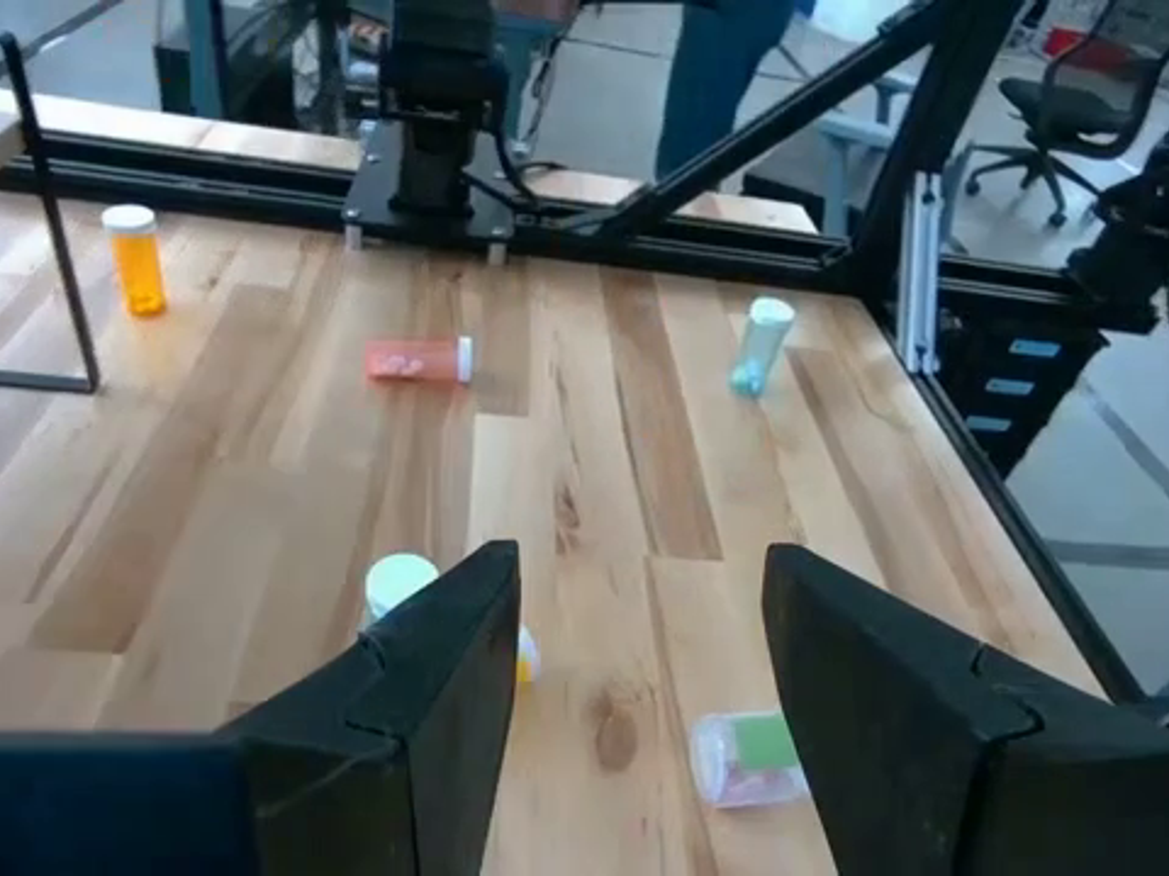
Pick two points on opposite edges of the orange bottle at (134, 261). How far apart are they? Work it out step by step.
Physical size ≈ 6.5 cm
Edge pixels: (127, 206), (142, 315)
Size in the image = √((142 - 127)² + (315 - 206)²) = 110 px
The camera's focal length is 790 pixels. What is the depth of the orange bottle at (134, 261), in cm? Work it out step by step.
Distance = focal length · physical size / size in the image = 790 · 6.5 / 110 = 46.7 cm
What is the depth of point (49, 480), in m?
0.376
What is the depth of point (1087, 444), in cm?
223.0
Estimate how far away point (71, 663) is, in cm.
30.9
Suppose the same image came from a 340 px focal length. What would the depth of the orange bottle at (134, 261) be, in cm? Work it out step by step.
Distance = focal length · physical size / size in the image = 340 · 6.5 / 110 = 20.1 cm
